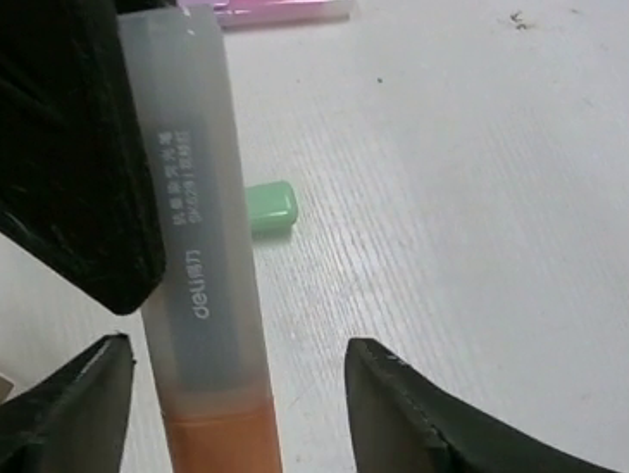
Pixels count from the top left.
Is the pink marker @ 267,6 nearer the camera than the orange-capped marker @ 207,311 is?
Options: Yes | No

No

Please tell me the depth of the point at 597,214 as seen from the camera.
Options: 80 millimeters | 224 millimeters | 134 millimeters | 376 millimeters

376 millimeters

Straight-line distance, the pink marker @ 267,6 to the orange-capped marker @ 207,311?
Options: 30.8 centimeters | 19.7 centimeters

30.8 centimeters

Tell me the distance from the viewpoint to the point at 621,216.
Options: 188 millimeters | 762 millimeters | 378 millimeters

378 millimeters

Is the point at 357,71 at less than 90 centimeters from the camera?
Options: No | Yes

Yes

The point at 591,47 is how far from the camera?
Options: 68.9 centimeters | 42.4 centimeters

42.4 centimeters

